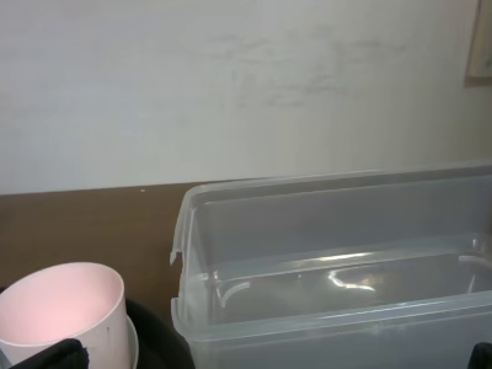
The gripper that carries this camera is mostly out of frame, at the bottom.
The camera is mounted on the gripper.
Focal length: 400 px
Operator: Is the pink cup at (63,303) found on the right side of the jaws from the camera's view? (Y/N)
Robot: N.
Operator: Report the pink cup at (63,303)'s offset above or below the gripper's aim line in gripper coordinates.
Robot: 9.9 centimeters down.
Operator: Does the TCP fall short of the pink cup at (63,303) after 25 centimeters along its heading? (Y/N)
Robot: N.
